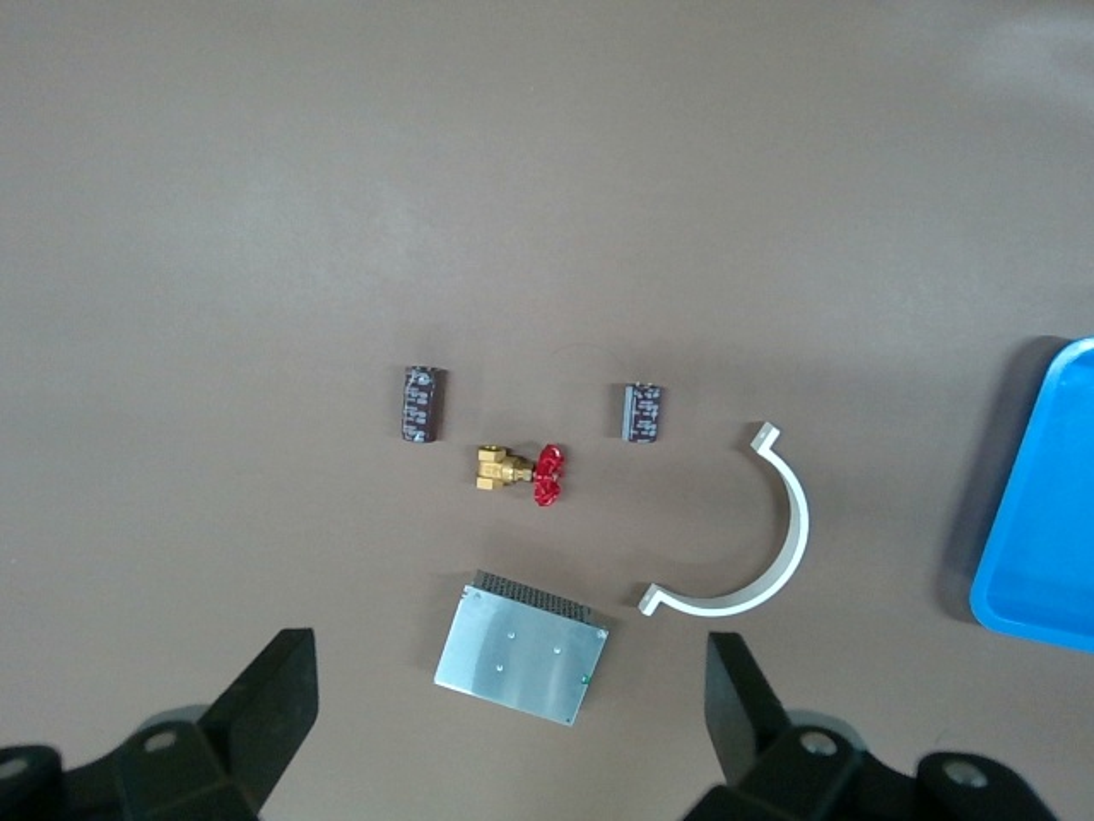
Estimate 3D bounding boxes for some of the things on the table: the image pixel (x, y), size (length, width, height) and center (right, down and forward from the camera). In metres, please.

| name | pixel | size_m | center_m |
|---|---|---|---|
| brass valve | [498, 467] | [0.044, 0.036, 0.026] | [-0.034, 0.048, 0.572] |
| silver metal box | [510, 643] | [0.129, 0.104, 0.039] | [-0.022, 0.206, 0.589] |

